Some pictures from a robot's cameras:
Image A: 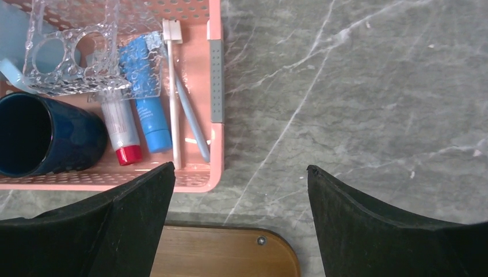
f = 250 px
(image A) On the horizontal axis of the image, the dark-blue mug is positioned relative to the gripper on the left.
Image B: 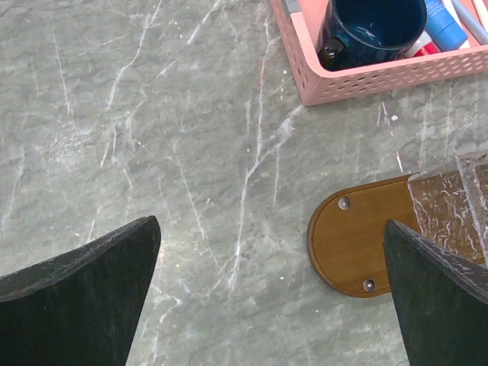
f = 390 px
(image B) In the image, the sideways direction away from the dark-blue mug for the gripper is left.
